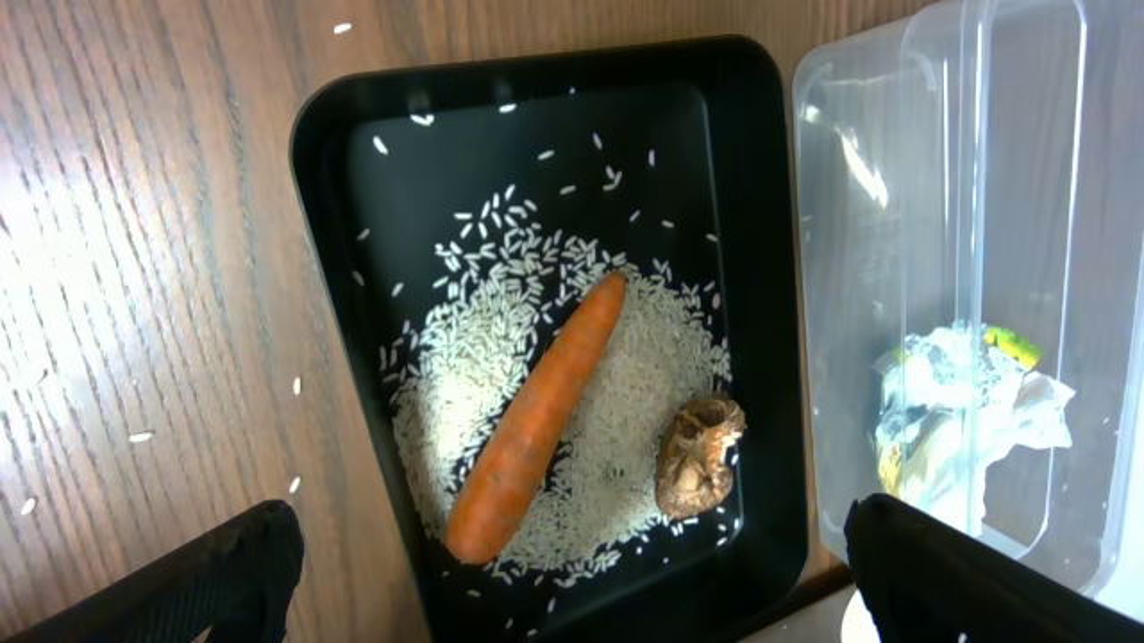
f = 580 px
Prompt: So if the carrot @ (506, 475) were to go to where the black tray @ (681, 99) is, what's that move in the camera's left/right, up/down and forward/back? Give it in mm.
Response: Right 75 mm, up 161 mm, forward 27 mm

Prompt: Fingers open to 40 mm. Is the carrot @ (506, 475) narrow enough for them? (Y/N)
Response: Y

